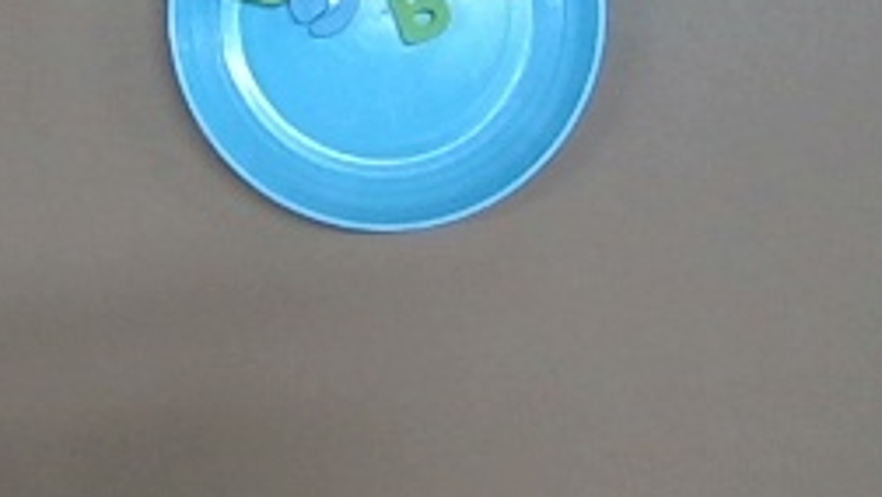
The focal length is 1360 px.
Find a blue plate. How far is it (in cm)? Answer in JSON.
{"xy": [386, 40], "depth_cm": 63.3}
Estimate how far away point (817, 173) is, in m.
0.625
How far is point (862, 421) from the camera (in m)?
0.622
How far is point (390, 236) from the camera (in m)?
0.638
